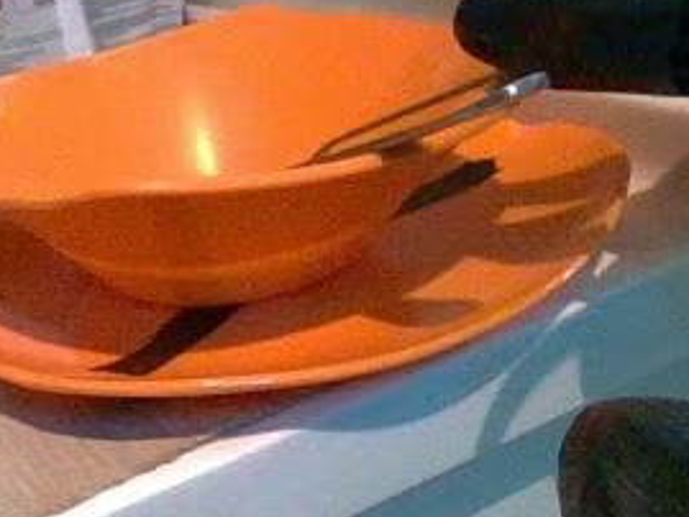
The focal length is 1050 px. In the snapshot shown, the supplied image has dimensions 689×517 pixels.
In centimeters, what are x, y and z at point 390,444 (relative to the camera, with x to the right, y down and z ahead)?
(1.2, 5.0, 28.0)

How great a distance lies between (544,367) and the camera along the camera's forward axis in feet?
1.006

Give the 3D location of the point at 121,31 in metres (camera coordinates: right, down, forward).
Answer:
(-0.122, -0.124, 0.568)

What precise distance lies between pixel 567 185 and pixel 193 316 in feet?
0.428

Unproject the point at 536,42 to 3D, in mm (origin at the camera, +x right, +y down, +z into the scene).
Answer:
(44, -51, 262)

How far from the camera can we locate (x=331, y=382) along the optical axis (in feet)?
0.895

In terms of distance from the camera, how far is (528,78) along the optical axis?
0.835ft

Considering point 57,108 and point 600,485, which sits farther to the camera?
point 57,108

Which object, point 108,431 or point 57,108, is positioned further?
point 57,108

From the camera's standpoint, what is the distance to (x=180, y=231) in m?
0.256

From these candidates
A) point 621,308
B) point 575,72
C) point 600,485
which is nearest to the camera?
point 600,485

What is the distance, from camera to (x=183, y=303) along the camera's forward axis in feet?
0.999

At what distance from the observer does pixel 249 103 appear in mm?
398

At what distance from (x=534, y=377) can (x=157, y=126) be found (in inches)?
6.72

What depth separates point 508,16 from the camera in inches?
10.46

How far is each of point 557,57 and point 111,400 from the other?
5.53 inches

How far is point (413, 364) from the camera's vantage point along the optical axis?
0.910ft

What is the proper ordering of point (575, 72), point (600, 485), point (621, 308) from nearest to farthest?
point (600, 485)
point (575, 72)
point (621, 308)

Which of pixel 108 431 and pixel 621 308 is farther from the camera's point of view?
pixel 621 308

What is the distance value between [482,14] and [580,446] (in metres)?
0.184

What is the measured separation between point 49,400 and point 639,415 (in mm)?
210

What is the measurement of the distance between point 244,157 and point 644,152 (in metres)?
0.136

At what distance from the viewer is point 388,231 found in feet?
1.156
